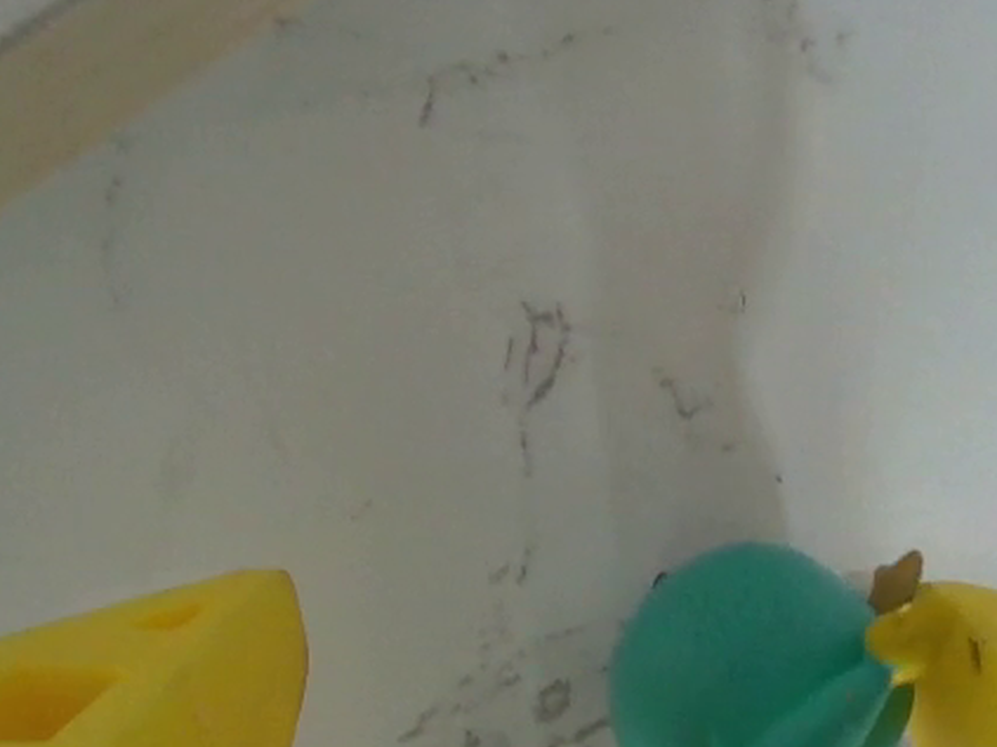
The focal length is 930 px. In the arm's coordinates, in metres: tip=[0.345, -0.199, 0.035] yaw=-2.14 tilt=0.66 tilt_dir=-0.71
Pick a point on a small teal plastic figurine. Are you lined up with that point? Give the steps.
Small teal plastic figurine: pixel (755, 715)
Going straight down, the gripper lands at: (607, 627)
Gap right in the image ≈ 0.011 m
Gap up in the image ≈ -0.004 m
Image right, in the arm's axes = (cos(yaw), sin(yaw)) = (cos(-2.14), sin(-2.14)) = (-0.539, -0.842)
Image up, in the arm's axes = (-sin(yaw), cos(yaw)) = (0.842, -0.539)
Move = gap right · image right + gap up · image up = 0.011 · (-0.539, -0.842) + (-0.004) · (0.842, -0.539) = (-0.009, -0.007) m
Target = tip + move = (0.345, -0.199) + (-0.009, -0.007) = (0.336, -0.206) m
Length of the move = √((-0.009)² + (-0.007)²) = 0.011 m
Lined up (within 0.02 m)? 0.011 < 0.02, so yes
